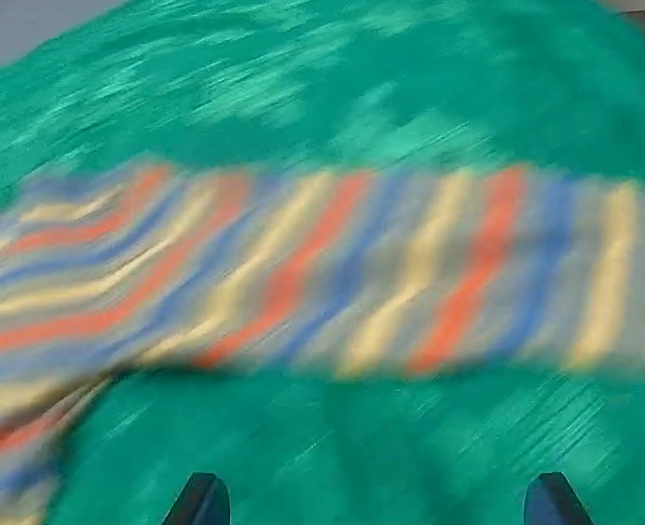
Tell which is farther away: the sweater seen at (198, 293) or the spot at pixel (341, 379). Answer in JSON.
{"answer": "sweater seen at (198, 293)"}
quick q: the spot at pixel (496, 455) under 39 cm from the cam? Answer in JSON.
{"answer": true}
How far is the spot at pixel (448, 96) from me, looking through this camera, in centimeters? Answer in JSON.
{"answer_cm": 32.9}
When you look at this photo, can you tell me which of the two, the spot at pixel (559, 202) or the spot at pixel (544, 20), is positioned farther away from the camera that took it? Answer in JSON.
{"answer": "spot at pixel (544, 20)"}
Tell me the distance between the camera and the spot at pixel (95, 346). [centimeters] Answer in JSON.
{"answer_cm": 26.3}
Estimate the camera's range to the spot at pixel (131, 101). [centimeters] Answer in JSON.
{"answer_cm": 50.4}
